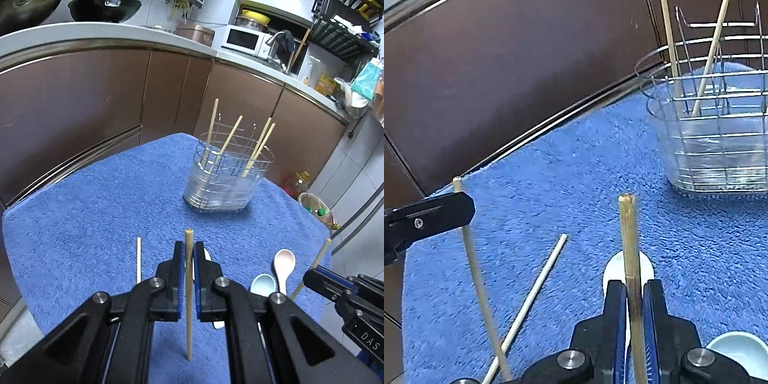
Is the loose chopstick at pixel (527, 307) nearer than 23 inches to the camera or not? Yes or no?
yes
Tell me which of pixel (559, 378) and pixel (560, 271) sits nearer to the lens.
pixel (559, 378)
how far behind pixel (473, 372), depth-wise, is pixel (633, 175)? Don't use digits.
five inches
